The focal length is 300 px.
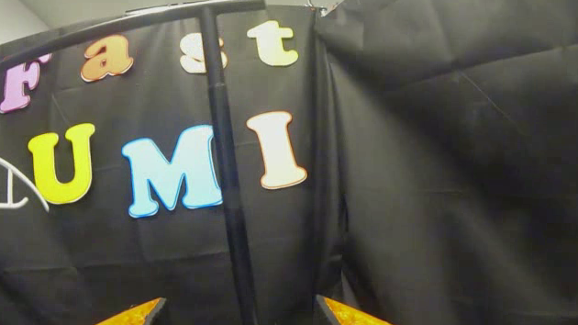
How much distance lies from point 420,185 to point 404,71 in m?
0.368

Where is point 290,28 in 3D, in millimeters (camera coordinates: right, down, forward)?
(28, -669, 1173)

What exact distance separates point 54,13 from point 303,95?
2952 mm

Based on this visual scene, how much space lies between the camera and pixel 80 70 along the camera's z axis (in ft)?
3.024

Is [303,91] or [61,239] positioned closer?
[61,239]

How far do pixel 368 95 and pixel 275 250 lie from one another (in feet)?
2.114

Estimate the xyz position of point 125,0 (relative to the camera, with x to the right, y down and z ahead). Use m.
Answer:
(-1.509, -1.869, 2.153)

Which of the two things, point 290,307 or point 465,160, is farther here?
point 290,307

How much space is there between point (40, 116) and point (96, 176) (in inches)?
16.22

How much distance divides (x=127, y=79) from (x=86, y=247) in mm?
723

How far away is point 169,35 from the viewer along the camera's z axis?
1048 millimetres

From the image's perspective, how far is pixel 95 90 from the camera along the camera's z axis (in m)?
0.924

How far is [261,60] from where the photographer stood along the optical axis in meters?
1.102

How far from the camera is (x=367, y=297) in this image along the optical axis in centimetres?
83.0

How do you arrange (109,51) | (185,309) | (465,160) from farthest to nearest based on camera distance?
(109,51), (185,309), (465,160)

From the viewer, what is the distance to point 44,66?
34.37 inches

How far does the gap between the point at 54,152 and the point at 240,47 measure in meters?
0.870

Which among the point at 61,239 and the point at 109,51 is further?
the point at 109,51

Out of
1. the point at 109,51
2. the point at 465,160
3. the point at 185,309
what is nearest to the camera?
the point at 465,160

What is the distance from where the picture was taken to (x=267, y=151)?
0.980 meters

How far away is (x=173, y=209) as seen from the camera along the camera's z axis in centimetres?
88.4

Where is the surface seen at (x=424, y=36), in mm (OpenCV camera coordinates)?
(396, -402, 699)

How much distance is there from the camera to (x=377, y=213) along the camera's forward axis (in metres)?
0.844
